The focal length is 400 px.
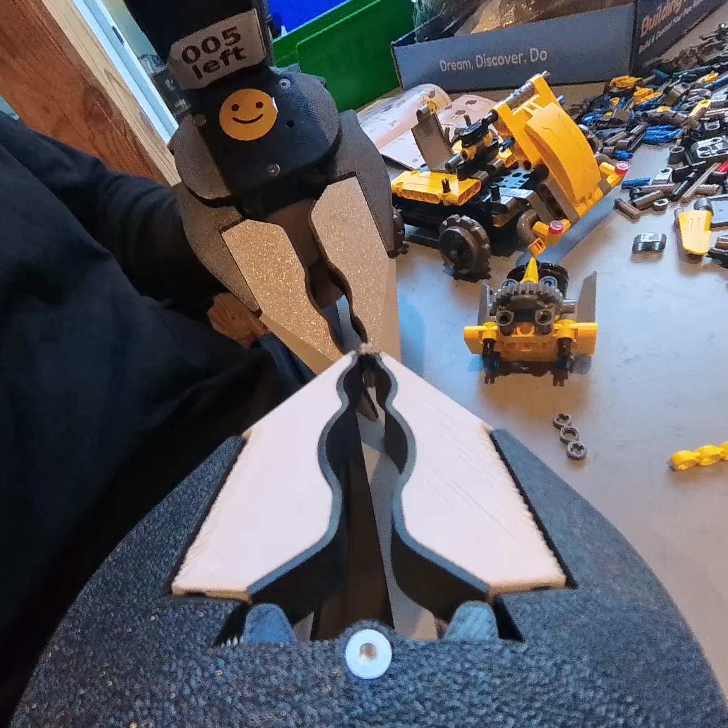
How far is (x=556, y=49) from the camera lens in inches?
16.53

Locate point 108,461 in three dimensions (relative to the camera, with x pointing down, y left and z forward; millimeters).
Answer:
(47, 117, 184)

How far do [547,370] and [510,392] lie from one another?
22 millimetres

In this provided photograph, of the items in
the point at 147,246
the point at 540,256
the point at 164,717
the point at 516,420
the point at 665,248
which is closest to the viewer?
the point at 164,717

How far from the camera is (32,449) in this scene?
0.577ft

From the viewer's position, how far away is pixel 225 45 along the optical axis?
0.168 meters

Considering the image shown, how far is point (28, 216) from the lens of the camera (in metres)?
0.246

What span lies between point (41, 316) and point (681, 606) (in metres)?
0.309

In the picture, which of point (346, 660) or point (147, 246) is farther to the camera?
point (147, 246)

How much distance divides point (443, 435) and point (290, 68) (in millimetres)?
845

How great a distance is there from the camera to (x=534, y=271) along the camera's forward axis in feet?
0.608

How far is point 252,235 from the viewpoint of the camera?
0.177 m

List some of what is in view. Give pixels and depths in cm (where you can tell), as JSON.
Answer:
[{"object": "box", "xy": [514, 54], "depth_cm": 45.5}, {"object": "yellow vehicle model", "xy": [514, 179]}]

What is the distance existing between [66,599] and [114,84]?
110.6cm

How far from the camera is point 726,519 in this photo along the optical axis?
12.9 cm

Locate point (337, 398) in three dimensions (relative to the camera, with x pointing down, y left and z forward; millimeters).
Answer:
(10, 7, 109)

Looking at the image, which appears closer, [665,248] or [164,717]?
[164,717]

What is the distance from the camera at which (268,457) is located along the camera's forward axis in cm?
8.8
